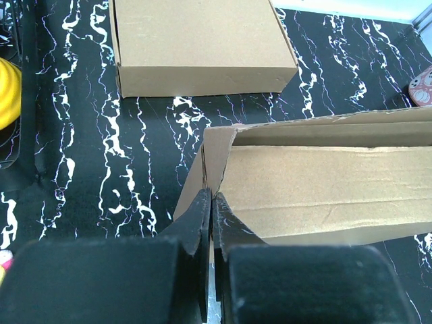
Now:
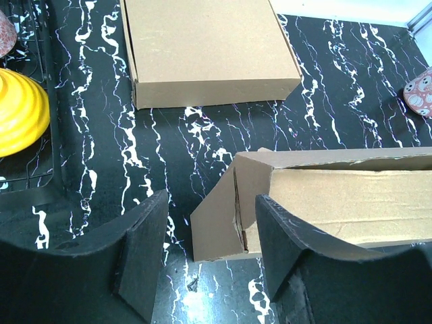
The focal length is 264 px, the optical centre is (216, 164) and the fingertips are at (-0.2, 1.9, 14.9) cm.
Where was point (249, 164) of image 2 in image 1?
[215, 135]
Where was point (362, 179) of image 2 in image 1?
[353, 157]
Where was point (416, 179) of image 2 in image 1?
[416, 156]
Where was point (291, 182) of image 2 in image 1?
[271, 160]
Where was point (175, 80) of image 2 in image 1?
[161, 65]
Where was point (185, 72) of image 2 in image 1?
[172, 57]
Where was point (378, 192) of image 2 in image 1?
[373, 171]
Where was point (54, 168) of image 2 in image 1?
[21, 150]
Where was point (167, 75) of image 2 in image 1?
[152, 60]
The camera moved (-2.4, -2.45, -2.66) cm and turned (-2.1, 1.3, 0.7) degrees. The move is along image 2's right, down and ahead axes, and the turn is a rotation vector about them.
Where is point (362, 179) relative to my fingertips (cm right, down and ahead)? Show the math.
Same point in image 1: (353, 157)
Lens distortion: small
Without the rotation = (353, 157) rotated by (2.1, -1.3, -0.7) degrees = (346, 146)
Parallax in y = 146 - 179 = -33 px
Pixels from centre = 146 - 164 = -18 px
Depth = (focal length * move down - pixels from centre * move ahead) / parallax = (264 * (-2.45) - (-18) * (-2.66)) / (-33) = (-646.8 - 47.88) / (-33) = -694.68 / (-33) = 21.1 cm
Right of the camera = (x - centre x) * depth / focal length = (362 - 216) * 21.1 / 264 = 11.7 cm
Down from the camera = (y - centre y) * depth / focal length = (179 - 164) * 21.1 / 264 = 1.2 cm
From the fingertips = (right, down, depth) - fingertips = (11.7, 1.2, 21.1) - (-0.2, 1.9, 14.9) = (11.9, -0.7, 6.2) cm
Would closing now pinch that exact spot? no
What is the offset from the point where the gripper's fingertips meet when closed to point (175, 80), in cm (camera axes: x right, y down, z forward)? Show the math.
Same point in image 1: (161, 65)
Lens distortion: small
Without the rotation = (161, 65) rotated by (2.1, -1.3, -0.7) degrees = (153, 54)
Parallax in y = 54 - 80 = -26 px
Pixels from centre = 54 - 164 = -110 px
Depth = (focal length * move down - pixels from centre * move ahead) / parallax = (264 * (-2.45) - (-110) * (-2.66)) / (-26) = (-646.8 - 292.6) / (-26) = -939.4 / (-26) = 36.1 cm
Right of the camera = (x - centre x) * depth / focal length = (175 - 216) * 36.1 / 264 = -5.6 cm
Down from the camera = (y - centre y) * depth / focal length = (80 - 164) * 36.1 / 264 = -11.5 cm
From the fingertips = (right, down, depth) - fingertips = (-5.6, -11.5, 36.1) - (-0.2, 1.9, 14.9) = (-5.4, -13.4, 21.2) cm
Would closing now pinch that exact spot? no
